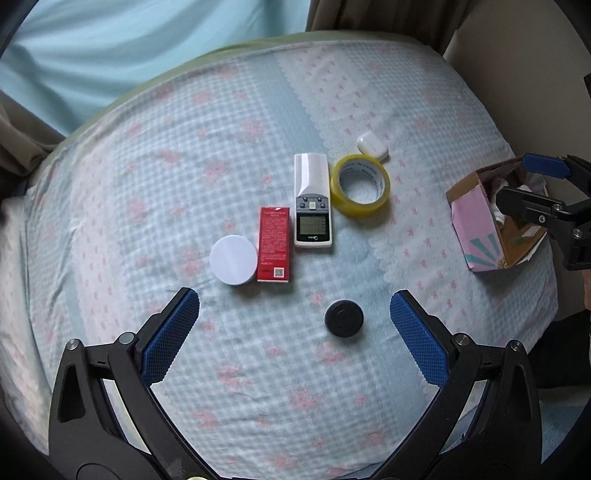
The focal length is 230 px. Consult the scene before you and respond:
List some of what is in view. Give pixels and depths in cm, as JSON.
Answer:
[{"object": "white round lid", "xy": [233, 259], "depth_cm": 29.9}, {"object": "black-capped small jar", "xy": [344, 318], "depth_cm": 28.0}]

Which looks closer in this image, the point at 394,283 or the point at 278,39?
the point at 394,283

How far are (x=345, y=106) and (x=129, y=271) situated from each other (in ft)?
1.715

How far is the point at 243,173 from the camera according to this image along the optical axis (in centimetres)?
37.0

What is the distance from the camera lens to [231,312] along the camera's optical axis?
31.8 cm

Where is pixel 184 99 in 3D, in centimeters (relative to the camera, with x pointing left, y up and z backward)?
(25.1, 28.9, -41.1)

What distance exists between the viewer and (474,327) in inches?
11.90

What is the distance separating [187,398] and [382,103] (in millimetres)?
688

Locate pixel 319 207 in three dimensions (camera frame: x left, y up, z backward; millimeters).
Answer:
(-36, 30, -345)

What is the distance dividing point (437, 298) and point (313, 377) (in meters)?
0.246

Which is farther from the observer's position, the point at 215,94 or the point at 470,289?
the point at 215,94

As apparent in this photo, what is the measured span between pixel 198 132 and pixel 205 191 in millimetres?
134

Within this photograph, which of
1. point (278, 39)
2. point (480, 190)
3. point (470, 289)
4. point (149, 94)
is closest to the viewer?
point (480, 190)

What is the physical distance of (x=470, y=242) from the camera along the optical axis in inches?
12.71

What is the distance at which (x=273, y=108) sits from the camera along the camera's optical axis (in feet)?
1.333

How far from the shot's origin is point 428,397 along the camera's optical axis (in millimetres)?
269

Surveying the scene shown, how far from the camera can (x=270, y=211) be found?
319 millimetres

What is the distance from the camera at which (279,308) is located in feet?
1.055
